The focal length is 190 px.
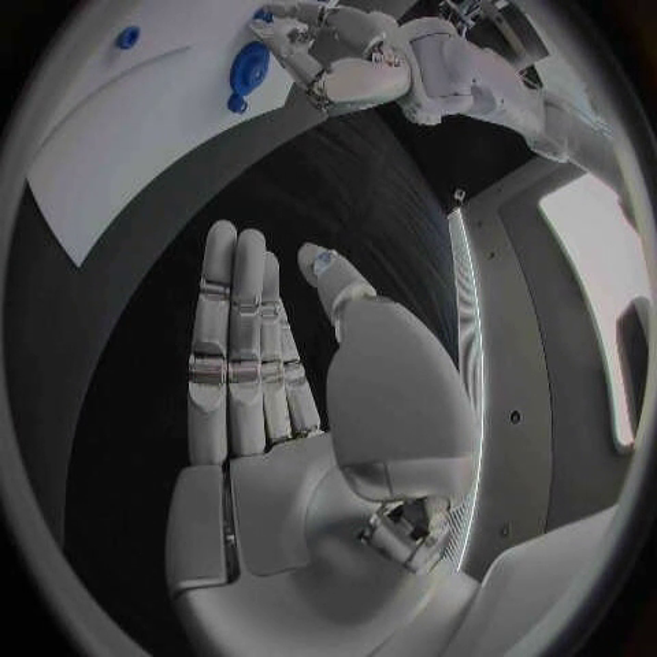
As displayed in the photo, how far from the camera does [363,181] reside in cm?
121.3

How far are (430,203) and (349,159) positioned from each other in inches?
63.89

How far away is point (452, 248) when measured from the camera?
7.446ft

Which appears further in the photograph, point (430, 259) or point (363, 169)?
point (430, 259)

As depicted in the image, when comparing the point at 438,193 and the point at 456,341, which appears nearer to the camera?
the point at 456,341

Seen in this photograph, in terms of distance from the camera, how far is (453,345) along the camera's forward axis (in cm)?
155.9

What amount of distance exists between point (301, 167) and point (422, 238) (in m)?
1.317

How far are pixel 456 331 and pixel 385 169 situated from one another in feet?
5.027

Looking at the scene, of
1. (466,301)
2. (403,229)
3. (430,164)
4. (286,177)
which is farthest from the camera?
(430,164)

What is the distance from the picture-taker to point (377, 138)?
159.8 centimetres

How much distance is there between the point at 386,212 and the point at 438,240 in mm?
1131

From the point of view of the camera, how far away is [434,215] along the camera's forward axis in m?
2.059

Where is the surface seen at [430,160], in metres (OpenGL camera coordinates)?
(1.747, 2.197, -2.236)

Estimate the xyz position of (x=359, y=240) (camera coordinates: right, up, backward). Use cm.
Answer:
(21.4, 42.3, -104.1)

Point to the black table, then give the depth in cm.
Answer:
(356,192), 113.2 cm

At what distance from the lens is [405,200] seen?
1.585 meters

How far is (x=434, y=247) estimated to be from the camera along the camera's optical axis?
1778 millimetres

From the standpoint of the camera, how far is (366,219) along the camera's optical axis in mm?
1124
